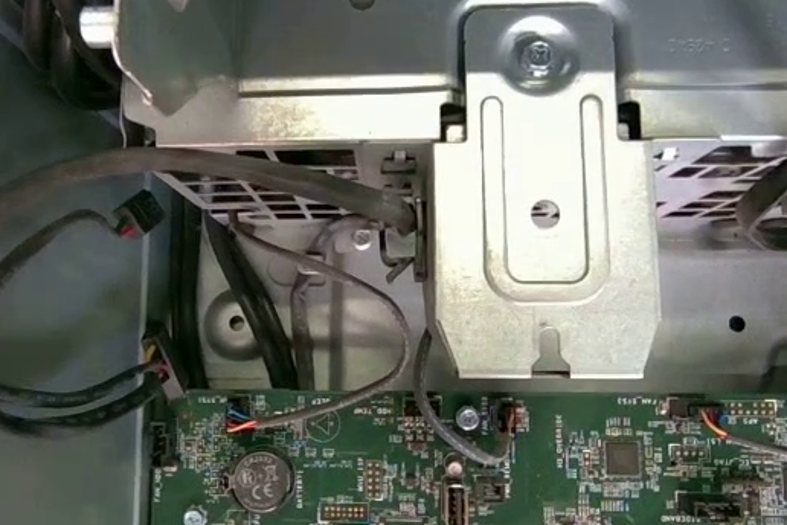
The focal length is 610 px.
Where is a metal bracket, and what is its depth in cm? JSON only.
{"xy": [545, 200], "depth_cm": 12.6}
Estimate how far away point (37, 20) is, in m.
0.123
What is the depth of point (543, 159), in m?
0.125
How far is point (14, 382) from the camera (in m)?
0.140
